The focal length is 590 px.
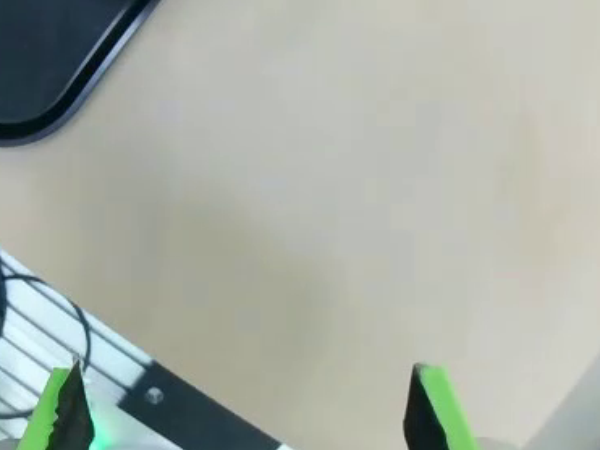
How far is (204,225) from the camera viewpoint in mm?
360

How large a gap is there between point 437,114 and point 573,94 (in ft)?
0.377

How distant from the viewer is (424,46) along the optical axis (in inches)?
14.44

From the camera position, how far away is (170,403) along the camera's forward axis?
516mm

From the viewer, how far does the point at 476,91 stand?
14.93 inches

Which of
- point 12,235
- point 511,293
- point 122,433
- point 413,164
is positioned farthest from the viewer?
point 122,433

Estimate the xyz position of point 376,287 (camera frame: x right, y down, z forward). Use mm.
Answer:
(51, 41, 390)

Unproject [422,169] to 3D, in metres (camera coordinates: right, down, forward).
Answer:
(0.081, -0.036, 0.381)

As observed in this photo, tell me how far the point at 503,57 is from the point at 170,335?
11.49 inches

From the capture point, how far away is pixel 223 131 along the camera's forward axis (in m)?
0.352

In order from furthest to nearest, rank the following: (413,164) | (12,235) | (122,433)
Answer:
1. (122,433)
2. (413,164)
3. (12,235)

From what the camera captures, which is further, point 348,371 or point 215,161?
point 348,371

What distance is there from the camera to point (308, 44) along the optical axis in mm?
352

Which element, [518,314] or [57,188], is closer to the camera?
[57,188]

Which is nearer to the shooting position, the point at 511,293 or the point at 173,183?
the point at 173,183

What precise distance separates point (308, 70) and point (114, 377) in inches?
13.21

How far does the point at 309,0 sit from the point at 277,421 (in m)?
0.280

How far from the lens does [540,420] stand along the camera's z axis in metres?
0.441

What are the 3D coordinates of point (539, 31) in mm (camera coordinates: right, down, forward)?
(173, -136, 381)

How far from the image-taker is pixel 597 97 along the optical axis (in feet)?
1.310

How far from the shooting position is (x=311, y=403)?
0.396 meters

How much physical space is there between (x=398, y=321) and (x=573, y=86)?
0.213m

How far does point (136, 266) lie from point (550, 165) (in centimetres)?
29.6
